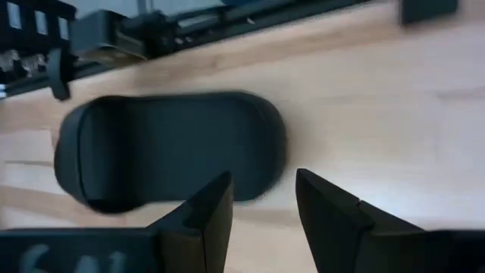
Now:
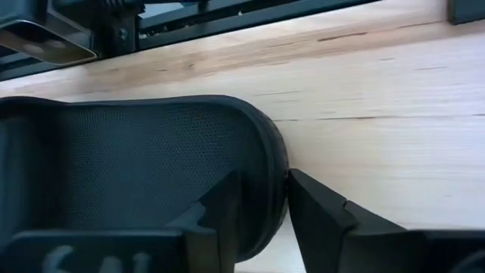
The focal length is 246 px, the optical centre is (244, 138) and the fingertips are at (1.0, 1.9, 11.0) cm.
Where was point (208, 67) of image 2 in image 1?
[228, 64]
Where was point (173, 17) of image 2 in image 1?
[200, 26]
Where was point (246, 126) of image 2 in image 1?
[256, 117]
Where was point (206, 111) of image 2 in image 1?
[228, 104]
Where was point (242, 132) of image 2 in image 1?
[252, 122]
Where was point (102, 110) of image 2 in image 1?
[157, 100]
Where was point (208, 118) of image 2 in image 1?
[229, 110]
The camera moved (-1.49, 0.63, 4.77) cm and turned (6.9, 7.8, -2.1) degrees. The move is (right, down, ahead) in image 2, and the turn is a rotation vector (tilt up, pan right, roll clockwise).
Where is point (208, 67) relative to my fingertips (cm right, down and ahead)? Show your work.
In image 1: (228, 64)
Lens distortion: small
With the camera's turn undone = (228, 64) rotated by (-6.9, -7.8, 2.1) degrees = (197, 93)
Parallax in y = 93 - 67 = 26 px
Pixels from centre = 93 - 138 = -45 px
Depth = (focal length * move down - pixels from centre * move ahead) / parallax = (246 * 0.63 - (-45) * 4.77) / 26 = (154.98 - (-214.65)) / 26 = 369.63 / 26 = 14.2 cm
Right of the camera = (x - centre x) * depth / focal length = (208 - 244) * 14.2 / 246 = -2.1 cm
Down from the camera = (y - centre y) * depth / focal length = (67 - 138) * 14.2 / 246 = -4.1 cm
From the fingertips = (right, down, depth) - fingertips = (-2.1, -4.1, 14.2) - (1.0, 1.9, 11.0) = (-3.1, -6.0, 3.2) cm
If I closed now, would that point be between the fingertips? no
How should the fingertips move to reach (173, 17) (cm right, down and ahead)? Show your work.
In image 1: (200, 26)
Lens distortion: small
With the camera's turn undone = (200, 26) rotated by (-6.9, -7.8, 2.1) degrees = (171, 55)
Parallax in y = 55 - 17 = 38 px
Pixels from centre = 55 - 138 = -83 px
Depth = (focal length * move down - pixels from centre * move ahead) / parallax = (246 * 0.63 - (-83) * 4.77) / 38 = (154.98 - (-395.91)) / 38 = 550.89 / 38 = 14.5 cm
Right of the camera = (x - centre x) * depth / focal length = (173 - 244) * 14.5 / 246 = -4.2 cm
Down from the camera = (y - centre y) * depth / focal length = (17 - 138) * 14.5 / 246 = -7.1 cm
From the fingertips = (right, down, depth) - fingertips = (-4.2, -7.1, 14.5) - (1.0, 1.9, 11.0) = (-5.2, -9.0, 3.5) cm
If I closed now, would that point be between the fingertips? no
